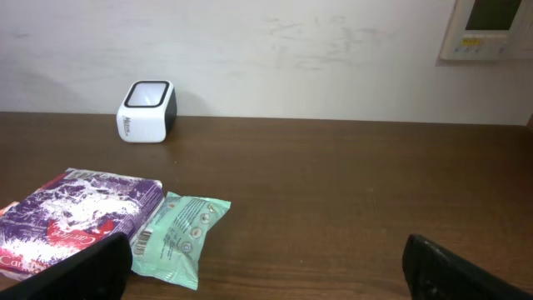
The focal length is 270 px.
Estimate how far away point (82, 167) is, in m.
0.448
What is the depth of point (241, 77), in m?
0.584
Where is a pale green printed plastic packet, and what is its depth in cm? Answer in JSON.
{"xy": [167, 246], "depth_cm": 25.6}
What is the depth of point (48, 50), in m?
0.577
